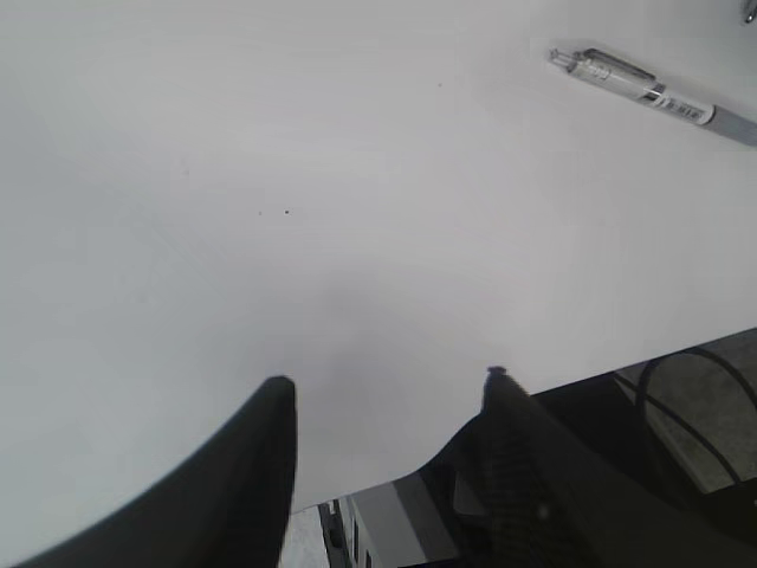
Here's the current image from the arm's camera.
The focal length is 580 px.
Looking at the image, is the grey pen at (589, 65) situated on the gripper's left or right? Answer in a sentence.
To reach the grey pen at (589, 65), the hand has to go right.
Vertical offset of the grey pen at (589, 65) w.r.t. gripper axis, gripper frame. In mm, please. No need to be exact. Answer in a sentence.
In the end effector frame, the vertical misalignment between the approach axis and the grey pen at (589, 65) is 60 mm up.
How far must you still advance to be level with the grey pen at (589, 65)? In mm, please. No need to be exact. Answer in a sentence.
Depth-wise, along the approach, the grey pen at (589, 65) lies in front of the fingers by 209 mm.
